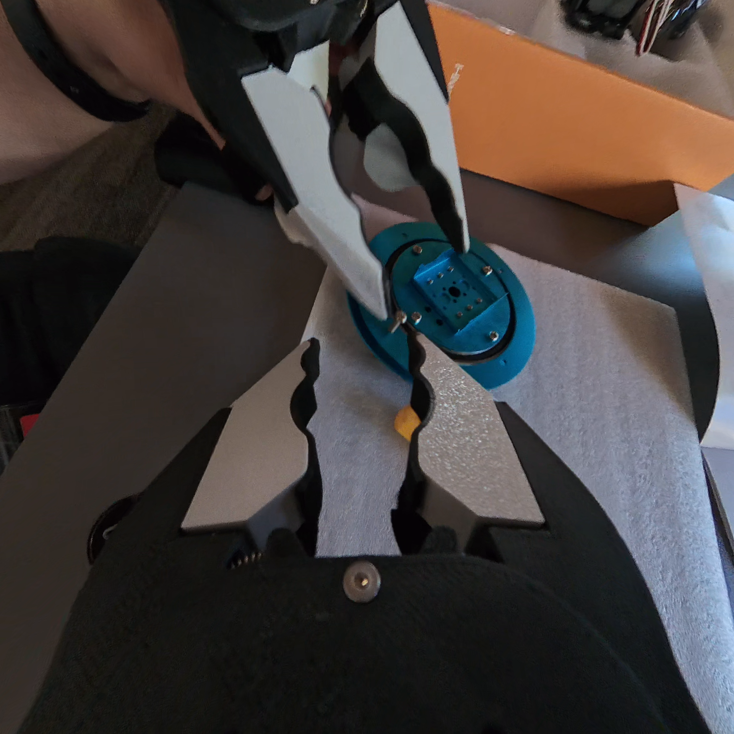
(1) Work out which of the point at (612, 478) and the point at (672, 27) is closer to the camera.
Solution: the point at (612, 478)
(2) Work out which of the point at (683, 158) and the point at (675, 250) is closer to the camera.
Solution: the point at (683, 158)
(3) Work out which of the point at (480, 640) and the point at (527, 231) is closer to the camera.
Solution: the point at (480, 640)
(4) What's the camera depth reading for the point at (37, 320), in cm?
Solution: 26.5 cm
(5) What is the distance between the point at (527, 231) and the point at (683, 158), measured point to point, in cm?
Solution: 11.6 cm
